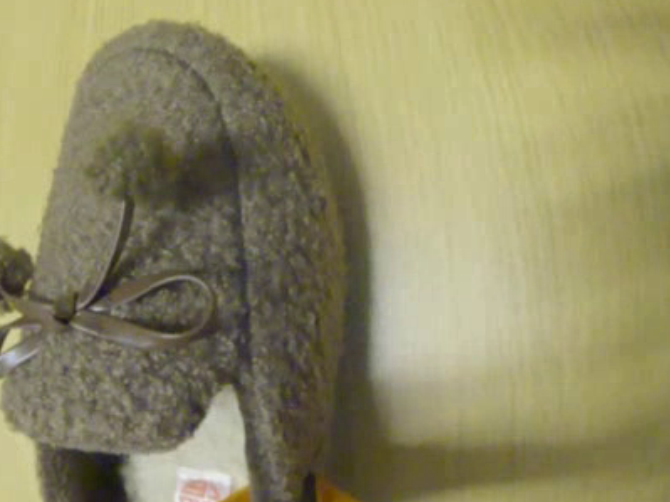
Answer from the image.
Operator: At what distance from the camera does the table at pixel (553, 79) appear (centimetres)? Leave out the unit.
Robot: 17.9
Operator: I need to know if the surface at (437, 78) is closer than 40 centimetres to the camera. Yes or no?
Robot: Yes.
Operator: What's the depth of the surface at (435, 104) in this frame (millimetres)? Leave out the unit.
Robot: 188
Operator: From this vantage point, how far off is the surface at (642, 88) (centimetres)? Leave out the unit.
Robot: 17.0
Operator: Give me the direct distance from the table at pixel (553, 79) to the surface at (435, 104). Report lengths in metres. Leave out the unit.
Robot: 0.045
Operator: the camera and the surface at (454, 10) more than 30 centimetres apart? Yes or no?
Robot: No.
